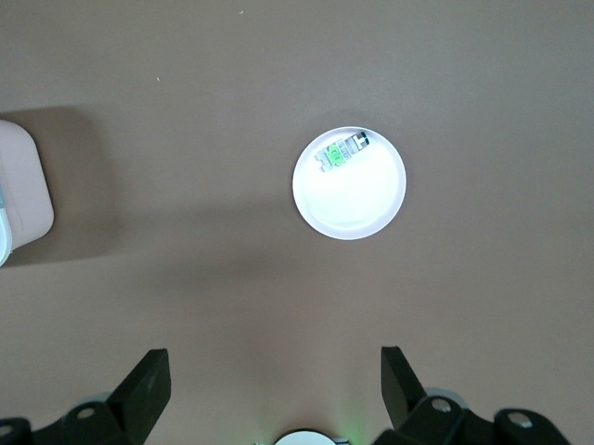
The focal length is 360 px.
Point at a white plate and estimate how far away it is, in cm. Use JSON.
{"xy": [350, 199], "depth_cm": 60.5}
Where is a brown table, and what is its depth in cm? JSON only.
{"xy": [187, 112], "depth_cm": 57.8}
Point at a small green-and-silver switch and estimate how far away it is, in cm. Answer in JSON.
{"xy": [341, 153], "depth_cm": 56.2}
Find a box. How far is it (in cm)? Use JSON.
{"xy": [20, 190], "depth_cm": 52.8}
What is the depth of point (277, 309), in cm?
65.1
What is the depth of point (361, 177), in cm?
59.6
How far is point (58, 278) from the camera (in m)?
0.644
